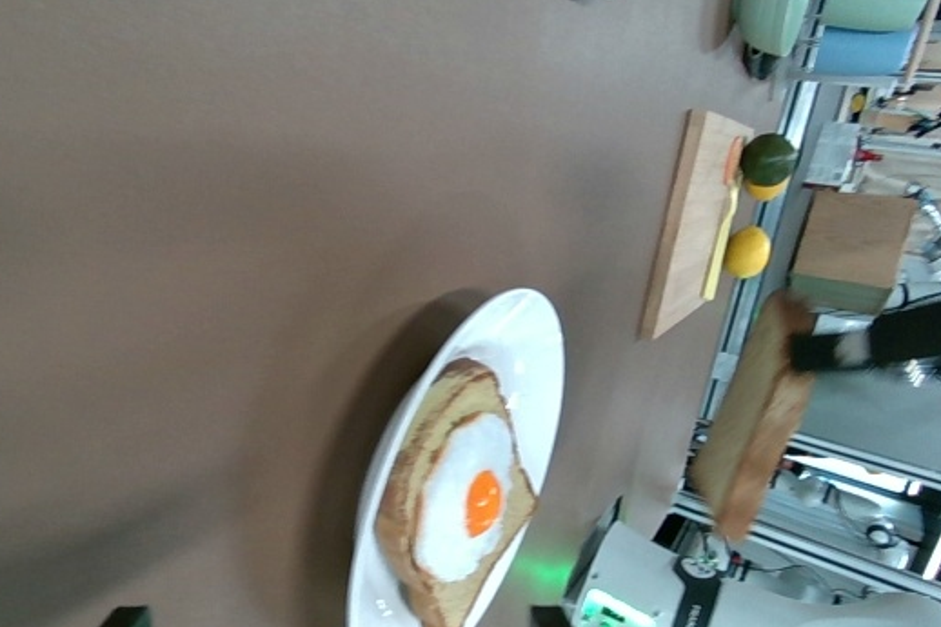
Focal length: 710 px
Operator: From the camera's view, to reach the fried egg at pixel column 465, row 489, which way must the wooden cutting board at pixel column 696, row 206 travel horizontally?
Robot: left
Operator: To reach the wooden cutting board at pixel column 696, row 206 in this image, which way should the plate at pixel column 511, row 335 go vertically?
Robot: up
Operator: Is the plate at pixel column 511, row 335 on the right-hand or left-hand side of the wooden cutting board at pixel column 696, row 206 in this picture?
Robot: left
Operator: To reach the wooden cutting board at pixel column 696, row 206, which is stationary, would the plate at pixel column 511, row 335 move closer to the camera or farther from the camera?
Robot: farther
Operator: Would getting the wooden cutting board at pixel column 696, row 206 to the fried egg at pixel column 465, row 489 involve moving it closer to the camera or farther from the camera?
Robot: closer
Operator: Toward the plate at pixel column 511, row 335 in the image: is the fried egg at pixel column 465, row 489 moved up or down?
Robot: up
